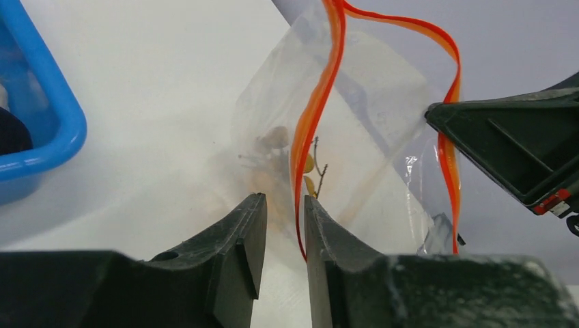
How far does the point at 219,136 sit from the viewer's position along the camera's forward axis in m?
0.47

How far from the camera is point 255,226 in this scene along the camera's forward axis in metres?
0.11

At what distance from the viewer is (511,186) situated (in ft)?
0.64

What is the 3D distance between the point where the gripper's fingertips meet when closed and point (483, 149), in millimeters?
141

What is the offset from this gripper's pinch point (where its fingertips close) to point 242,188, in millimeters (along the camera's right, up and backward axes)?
(-73, -15, -298)

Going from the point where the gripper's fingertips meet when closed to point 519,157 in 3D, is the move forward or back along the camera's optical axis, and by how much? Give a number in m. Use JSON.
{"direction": "forward", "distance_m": 0.041}

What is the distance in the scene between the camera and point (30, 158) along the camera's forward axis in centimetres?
20.7

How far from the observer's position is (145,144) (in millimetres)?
392

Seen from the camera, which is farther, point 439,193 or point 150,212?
point 439,193

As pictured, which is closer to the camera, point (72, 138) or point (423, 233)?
point (72, 138)

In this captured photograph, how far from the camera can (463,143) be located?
19.7 cm

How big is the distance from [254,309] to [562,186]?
13.14 inches

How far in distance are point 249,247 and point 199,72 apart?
47.2cm

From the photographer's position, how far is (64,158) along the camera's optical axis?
0.22 metres

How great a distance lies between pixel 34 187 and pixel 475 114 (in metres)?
0.39

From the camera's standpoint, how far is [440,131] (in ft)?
0.65

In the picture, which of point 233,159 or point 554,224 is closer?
point 233,159

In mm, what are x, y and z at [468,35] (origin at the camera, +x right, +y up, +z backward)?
(341, 256, -571)

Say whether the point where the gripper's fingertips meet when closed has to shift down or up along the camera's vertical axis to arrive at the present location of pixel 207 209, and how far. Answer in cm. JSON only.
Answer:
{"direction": "down", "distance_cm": 4.0}

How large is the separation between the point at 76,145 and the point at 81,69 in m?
0.23

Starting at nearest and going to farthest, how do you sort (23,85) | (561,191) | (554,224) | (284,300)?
(561,191)
(23,85)
(284,300)
(554,224)

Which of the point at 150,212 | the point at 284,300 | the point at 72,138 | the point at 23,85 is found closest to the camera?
the point at 72,138

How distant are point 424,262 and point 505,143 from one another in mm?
203

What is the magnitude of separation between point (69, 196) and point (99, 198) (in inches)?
1.09

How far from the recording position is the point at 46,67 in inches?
9.51

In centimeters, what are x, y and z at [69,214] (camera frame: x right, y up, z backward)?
(-23.6, -5.0, -30.9)

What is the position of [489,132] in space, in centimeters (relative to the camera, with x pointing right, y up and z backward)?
(12.8, 2.3, -19.1)
